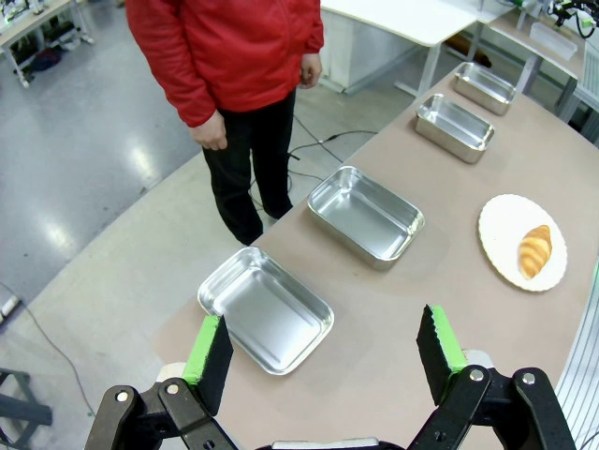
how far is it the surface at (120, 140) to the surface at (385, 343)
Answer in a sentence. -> The distance from the surface at (120, 140) to the surface at (385, 343) is 2.19 m.
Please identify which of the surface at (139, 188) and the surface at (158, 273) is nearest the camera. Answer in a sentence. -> Between the surface at (158, 273) and the surface at (139, 188), the nearer to the camera turns out to be the surface at (158, 273).
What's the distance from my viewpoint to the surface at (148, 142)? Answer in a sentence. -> The distance from the camera to the surface at (148, 142) is 2.00 m.
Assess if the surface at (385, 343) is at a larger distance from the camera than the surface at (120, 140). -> No.
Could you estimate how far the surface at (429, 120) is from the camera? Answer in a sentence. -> Measured from the camera, the surface at (429, 120) is 0.70 m away.
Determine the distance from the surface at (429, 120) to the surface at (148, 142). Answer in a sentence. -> The actual distance between the surface at (429, 120) and the surface at (148, 142) is close to 1.85 m.
